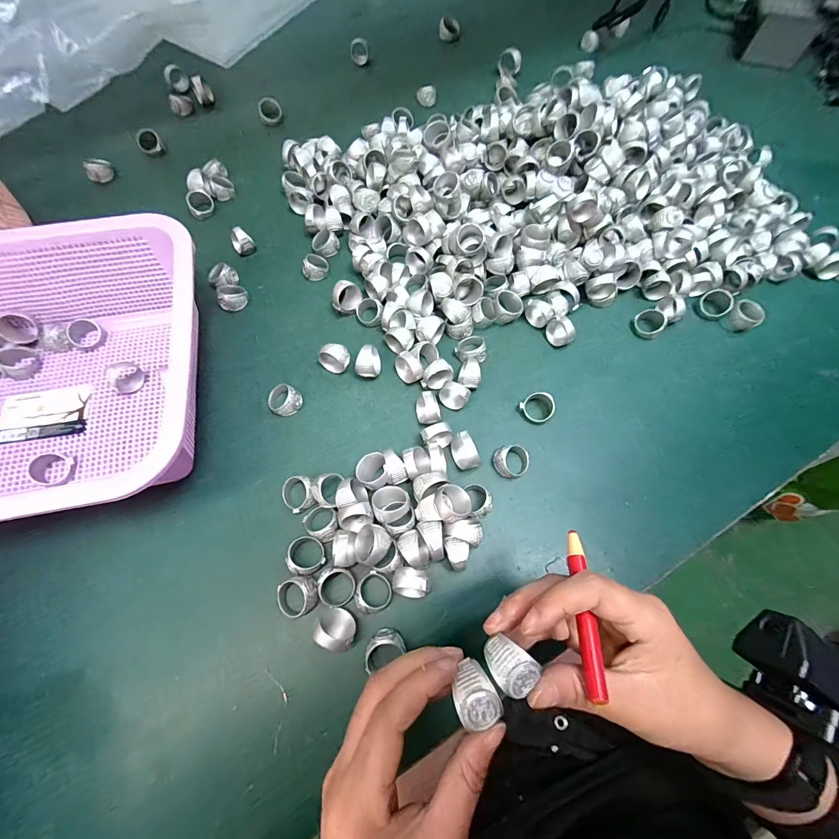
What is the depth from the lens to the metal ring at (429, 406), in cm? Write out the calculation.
Edge pixels: (427, 391), (427, 425)
True size parallel to the image plane ≈ 2.8 cm
Size in the image = 425 − 391 = 34 px
Focal length ≈ 380 px
Distance = focal length × true size ÷ size in the image = 380 × 2.8 ÷ 34 = 31.3 cm
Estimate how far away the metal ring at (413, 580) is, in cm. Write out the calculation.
Edge pixels: (391, 583), (429, 583)
True size parallel to the image plane ≈ 2.6 cm
Size in the image = 429 − 391 = 38 px
Distance = focal length × true size ÷ size in the image = 380 × 2.6 ÷ 38 = 26.0 cm
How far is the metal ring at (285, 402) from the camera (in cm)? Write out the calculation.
Edge pixels: (267, 400), (303, 400)
True size parallel to the image plane ≈ 3.0 cm
Size in the image = 303 − 267 = 36 px
Distance = focal length × true size ÷ size in the image = 380 × 3.0 ÷ 36 = 31.7 cm
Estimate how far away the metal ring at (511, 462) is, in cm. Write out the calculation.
Edge pixels: (492, 462), (530, 462)
True size parallel to the image plane ≈ 3.0 cm
Size in the image = 530 − 492 = 38 px
Distance = focal length × true size ÷ size in the image = 380 × 3.0 ÷ 38 = 30.0 cm
